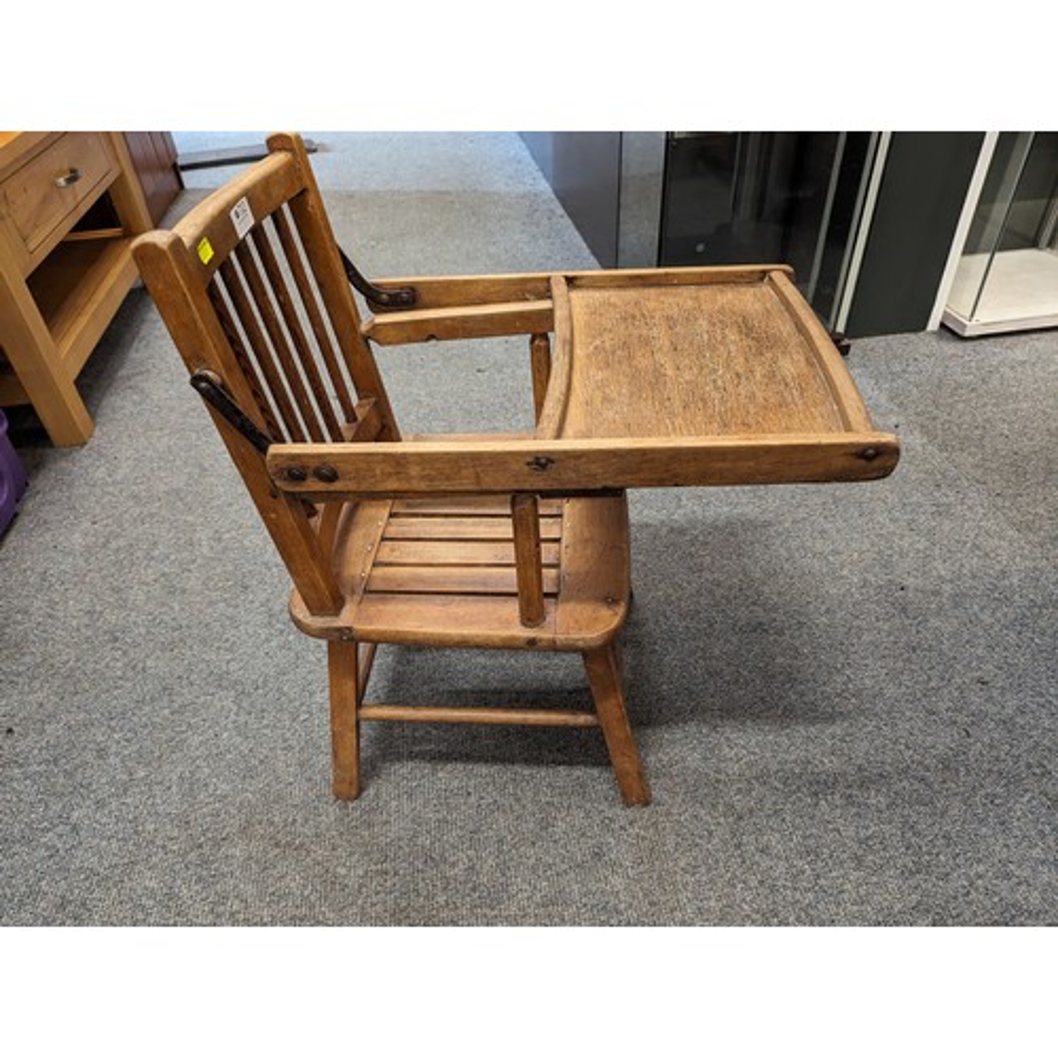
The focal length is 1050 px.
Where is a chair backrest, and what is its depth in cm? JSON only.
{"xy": [269, 337], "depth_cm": 92.4}
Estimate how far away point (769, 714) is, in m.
1.182
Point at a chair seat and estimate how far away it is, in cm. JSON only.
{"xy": [477, 572], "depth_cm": 98.4}
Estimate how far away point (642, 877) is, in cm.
104.1
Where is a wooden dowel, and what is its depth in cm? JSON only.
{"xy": [479, 716], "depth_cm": 104.2}
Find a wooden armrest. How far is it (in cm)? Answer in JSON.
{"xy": [540, 282], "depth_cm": 100.7}
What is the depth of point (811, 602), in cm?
131.8
